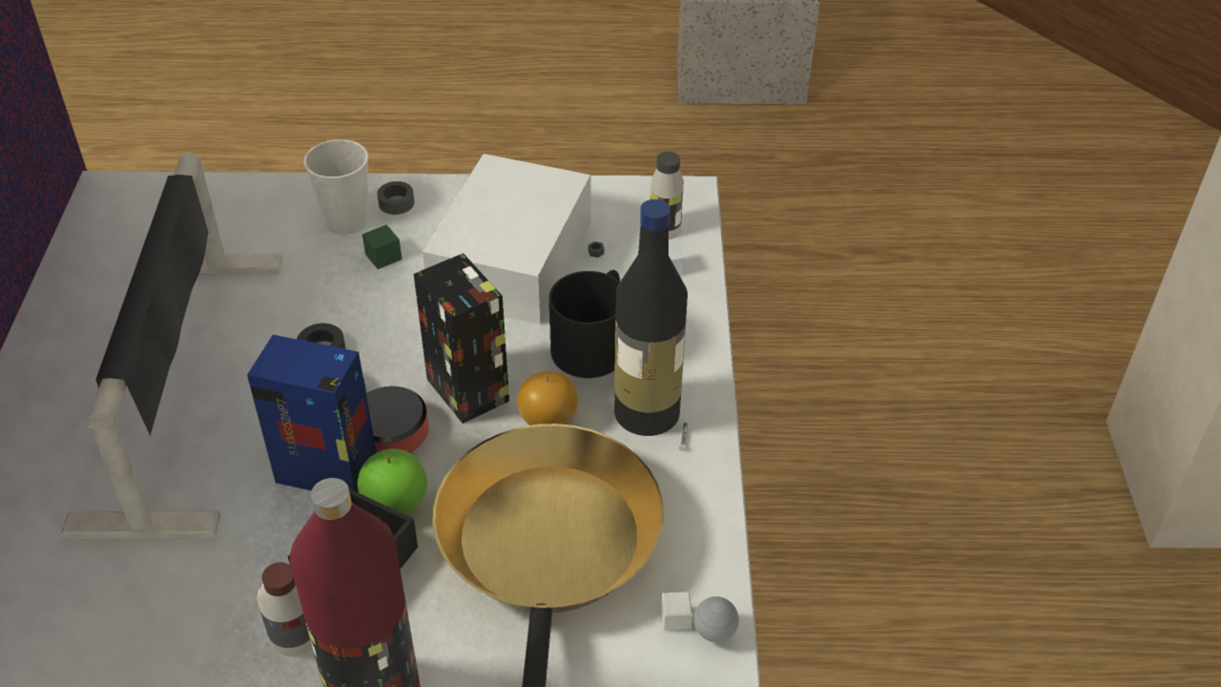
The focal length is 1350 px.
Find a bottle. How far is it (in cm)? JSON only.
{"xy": [352, 593], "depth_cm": 109.9}
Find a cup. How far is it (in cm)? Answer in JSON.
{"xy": [341, 192], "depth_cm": 171.4}
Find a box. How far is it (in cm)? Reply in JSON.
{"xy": [516, 229], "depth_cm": 166.0}
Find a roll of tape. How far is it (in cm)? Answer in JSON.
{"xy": [395, 191], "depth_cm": 182.8}
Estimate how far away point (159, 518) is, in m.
1.43
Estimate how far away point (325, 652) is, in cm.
116.7
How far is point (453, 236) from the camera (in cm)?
165.0
